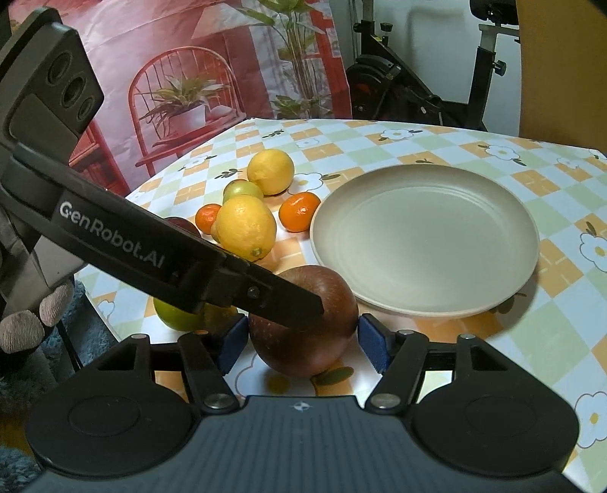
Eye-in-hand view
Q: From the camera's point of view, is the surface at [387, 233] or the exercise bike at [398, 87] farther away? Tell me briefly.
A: The exercise bike at [398, 87] lies farther out.
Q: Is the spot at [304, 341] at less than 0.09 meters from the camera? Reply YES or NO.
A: NO
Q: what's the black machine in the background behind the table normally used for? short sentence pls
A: It's used for indoor cycling workouts.
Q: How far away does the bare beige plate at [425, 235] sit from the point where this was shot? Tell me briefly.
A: Approximately 0.226 meters.
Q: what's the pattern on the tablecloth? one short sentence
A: It has a checkered pattern with flowers.
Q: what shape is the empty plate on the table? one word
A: Round
